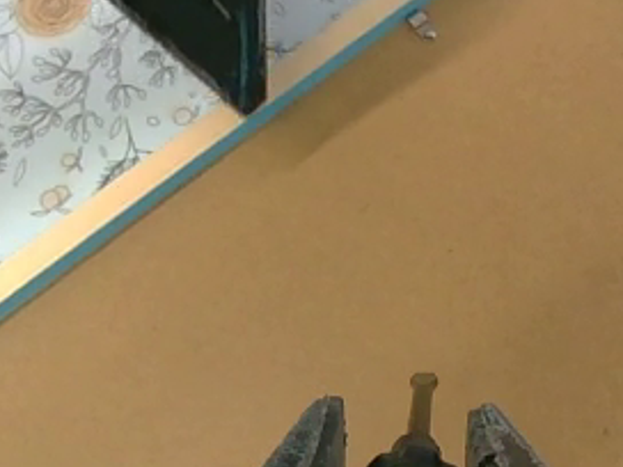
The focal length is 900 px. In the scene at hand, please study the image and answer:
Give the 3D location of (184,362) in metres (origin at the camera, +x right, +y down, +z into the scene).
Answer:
(-0.050, 0.052, 0.365)

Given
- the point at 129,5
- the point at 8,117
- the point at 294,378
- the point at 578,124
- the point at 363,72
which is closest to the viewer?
the point at 129,5

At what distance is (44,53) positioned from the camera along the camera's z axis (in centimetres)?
45.2

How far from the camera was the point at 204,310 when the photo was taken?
37.3 centimetres

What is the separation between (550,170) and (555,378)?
0.090 meters

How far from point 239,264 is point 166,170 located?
5.4cm

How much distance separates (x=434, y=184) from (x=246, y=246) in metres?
0.083

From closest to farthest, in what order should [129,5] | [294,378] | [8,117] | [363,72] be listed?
1. [129,5]
2. [294,378]
3. [363,72]
4. [8,117]

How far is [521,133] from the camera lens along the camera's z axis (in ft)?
1.248

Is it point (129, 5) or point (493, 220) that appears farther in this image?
point (493, 220)

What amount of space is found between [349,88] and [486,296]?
0.115 m

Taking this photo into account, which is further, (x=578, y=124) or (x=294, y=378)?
(x=578, y=124)

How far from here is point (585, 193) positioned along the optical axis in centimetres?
36.4

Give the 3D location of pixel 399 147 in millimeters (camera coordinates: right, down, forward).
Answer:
(38, -36, 388)

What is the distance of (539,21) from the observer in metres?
0.402

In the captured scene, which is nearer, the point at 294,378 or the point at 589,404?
the point at 589,404

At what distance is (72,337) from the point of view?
378mm

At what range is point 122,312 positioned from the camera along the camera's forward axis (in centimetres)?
37.9

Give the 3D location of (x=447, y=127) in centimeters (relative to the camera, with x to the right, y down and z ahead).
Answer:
(5.9, -4.5, 38.8)

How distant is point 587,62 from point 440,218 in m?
0.097

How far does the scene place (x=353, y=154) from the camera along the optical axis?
39.0 centimetres

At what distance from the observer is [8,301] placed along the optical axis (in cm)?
38.6

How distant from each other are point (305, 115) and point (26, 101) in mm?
136
